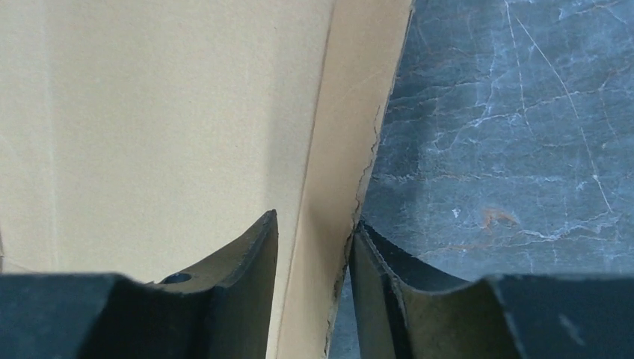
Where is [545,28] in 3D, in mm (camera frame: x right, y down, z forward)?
(126, -83, 175)

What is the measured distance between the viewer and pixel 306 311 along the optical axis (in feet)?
0.61

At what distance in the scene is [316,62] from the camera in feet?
0.59

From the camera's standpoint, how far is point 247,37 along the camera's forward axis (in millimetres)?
182

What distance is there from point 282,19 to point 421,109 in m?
0.09

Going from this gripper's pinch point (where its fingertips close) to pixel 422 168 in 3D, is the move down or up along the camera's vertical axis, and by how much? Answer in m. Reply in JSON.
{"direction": "up", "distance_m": 0.024}

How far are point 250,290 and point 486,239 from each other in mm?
153

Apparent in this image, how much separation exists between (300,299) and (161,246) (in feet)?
0.32

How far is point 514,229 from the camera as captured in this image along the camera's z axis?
18.0cm

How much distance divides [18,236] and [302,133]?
0.24 m

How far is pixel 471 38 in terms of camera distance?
183mm

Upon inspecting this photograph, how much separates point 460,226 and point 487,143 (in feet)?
0.16

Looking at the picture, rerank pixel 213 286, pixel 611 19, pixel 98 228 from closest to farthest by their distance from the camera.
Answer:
pixel 213 286
pixel 611 19
pixel 98 228

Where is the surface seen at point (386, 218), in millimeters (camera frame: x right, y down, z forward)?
(43, 22, 194)

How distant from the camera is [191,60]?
19.6 centimetres

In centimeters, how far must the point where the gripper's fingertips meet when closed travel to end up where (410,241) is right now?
7.4

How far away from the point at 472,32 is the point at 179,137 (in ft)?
0.61

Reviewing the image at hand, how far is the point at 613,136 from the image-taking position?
0.17 metres

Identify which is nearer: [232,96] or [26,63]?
[232,96]

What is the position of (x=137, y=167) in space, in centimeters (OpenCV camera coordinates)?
(-11.6, -0.8, 21.1)

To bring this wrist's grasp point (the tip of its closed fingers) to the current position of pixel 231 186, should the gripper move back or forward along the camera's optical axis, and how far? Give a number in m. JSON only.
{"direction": "forward", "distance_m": 0.051}

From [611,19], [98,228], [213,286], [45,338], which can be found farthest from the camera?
[98,228]

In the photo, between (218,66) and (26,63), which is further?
(26,63)

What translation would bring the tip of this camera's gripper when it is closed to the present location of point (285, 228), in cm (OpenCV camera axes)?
(-1.7, 1.3, 5.0)

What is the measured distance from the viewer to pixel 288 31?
176 mm

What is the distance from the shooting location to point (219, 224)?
0.662ft

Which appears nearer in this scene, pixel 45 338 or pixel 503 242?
pixel 45 338
